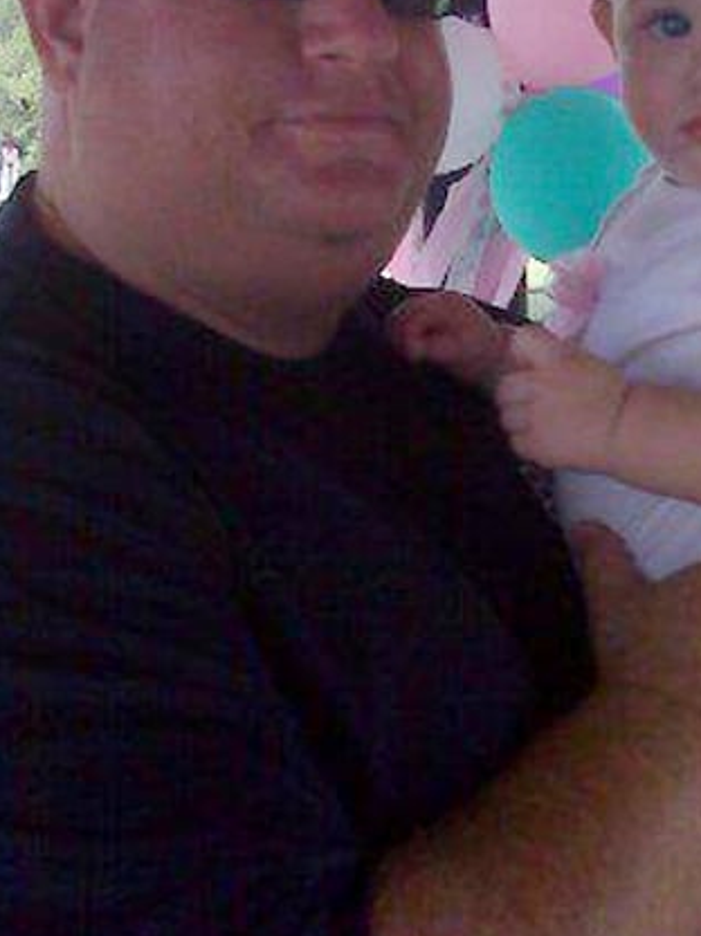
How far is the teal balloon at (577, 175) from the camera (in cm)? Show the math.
Endpoints: (550, 88), (550, 264)
True size ≈ 25.3 cm
Size in pixels = 264 − 88 = 176 px
Focal length ≈ 1890 px
Depth = focal length × true size ÷ size in pixels = 1890 × 25.3 ÷ 176 = 271.7 cm
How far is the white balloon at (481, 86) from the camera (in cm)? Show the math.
Endpoints: (457, 16), (450, 176)
True size ≈ 24.1 cm
Size in pixels = √((457 − 450)² + (176 − 16)²) = 160 px
Depth = focal length × true size ÷ size in pixels = 1890 × 24.1 ÷ 160 = 284.7 cm
